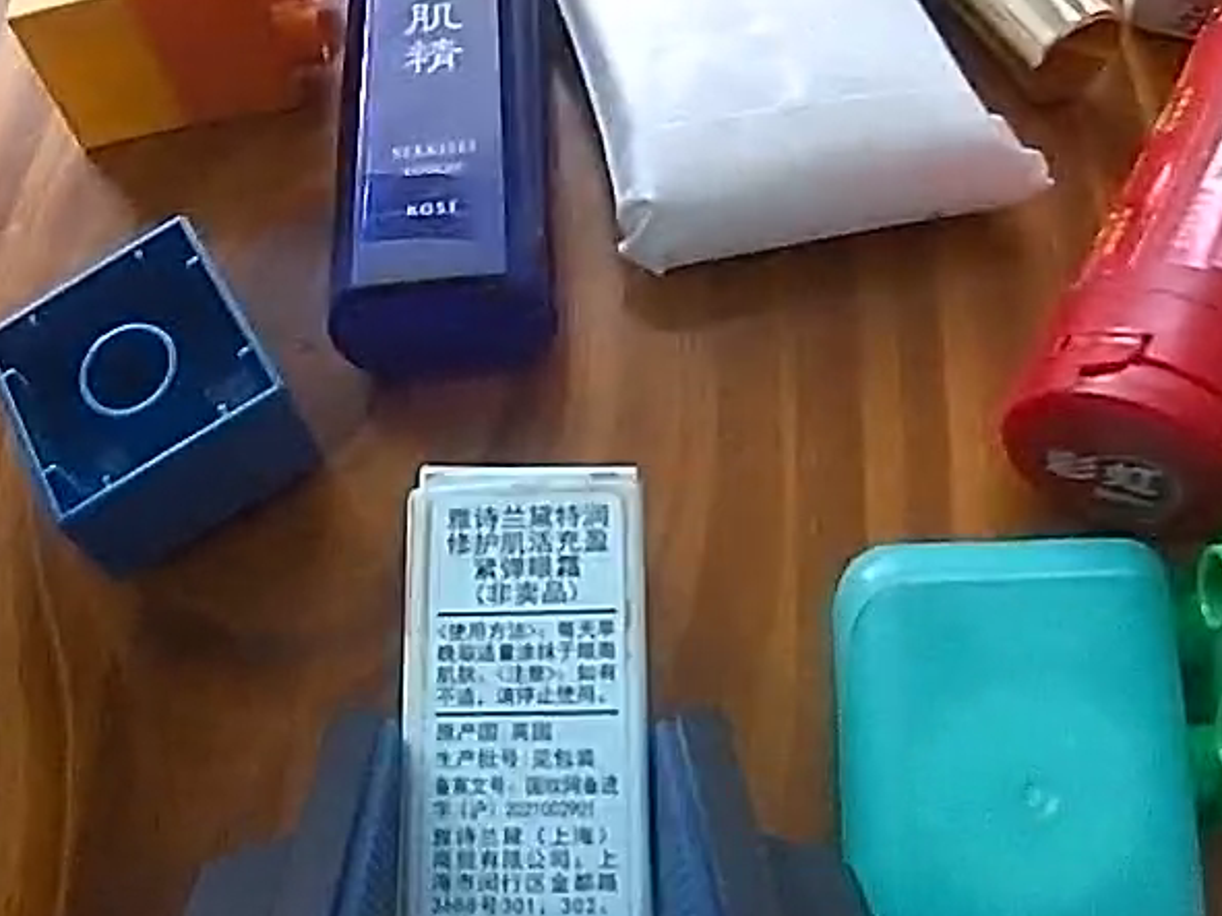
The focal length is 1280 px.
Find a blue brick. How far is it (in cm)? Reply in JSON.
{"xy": [151, 385], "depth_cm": 15.7}
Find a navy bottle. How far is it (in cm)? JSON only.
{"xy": [441, 110], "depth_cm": 16.1}
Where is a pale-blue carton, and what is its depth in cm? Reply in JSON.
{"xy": [528, 772], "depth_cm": 11.5}
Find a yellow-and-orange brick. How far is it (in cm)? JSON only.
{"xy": [172, 7], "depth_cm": 17.1}
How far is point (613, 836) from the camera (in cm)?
11.2
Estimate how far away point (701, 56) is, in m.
0.166
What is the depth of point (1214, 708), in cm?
12.4
